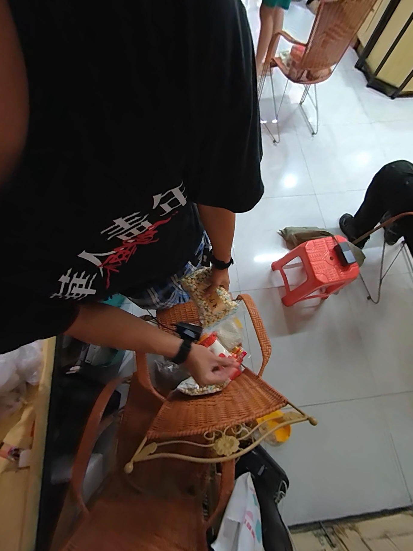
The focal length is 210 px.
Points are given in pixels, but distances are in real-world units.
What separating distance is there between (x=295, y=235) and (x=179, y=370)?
1.310 meters

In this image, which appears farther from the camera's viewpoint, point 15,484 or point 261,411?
point 15,484

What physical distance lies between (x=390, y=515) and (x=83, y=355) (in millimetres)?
1976

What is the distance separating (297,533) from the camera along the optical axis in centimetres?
117.0

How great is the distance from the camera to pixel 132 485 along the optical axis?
855 mm

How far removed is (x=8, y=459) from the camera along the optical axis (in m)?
0.719

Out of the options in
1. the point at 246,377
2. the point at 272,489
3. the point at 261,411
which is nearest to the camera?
the point at 261,411

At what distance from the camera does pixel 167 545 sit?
0.608 metres

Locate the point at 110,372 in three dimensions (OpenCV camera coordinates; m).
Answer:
(-0.635, 0.642, 1.381)

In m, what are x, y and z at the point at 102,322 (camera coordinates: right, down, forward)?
(-0.225, 0.101, 0.454)

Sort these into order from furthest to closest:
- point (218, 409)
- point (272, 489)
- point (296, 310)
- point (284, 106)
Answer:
point (284, 106) > point (296, 310) > point (272, 489) > point (218, 409)

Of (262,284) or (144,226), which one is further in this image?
(262,284)

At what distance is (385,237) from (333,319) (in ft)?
2.743

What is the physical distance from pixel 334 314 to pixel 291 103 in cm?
215.0

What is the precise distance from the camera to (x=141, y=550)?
58.6 cm

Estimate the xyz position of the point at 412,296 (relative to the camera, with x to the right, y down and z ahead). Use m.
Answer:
(1.629, 0.167, 1.628)

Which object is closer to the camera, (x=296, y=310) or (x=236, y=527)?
(x=236, y=527)

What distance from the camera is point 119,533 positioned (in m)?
0.635

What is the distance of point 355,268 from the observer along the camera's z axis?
1.169 meters

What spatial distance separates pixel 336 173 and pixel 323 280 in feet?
4.422

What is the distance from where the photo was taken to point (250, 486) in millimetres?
762

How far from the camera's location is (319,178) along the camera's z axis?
1.913m

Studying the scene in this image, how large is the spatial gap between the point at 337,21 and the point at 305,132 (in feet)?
2.405
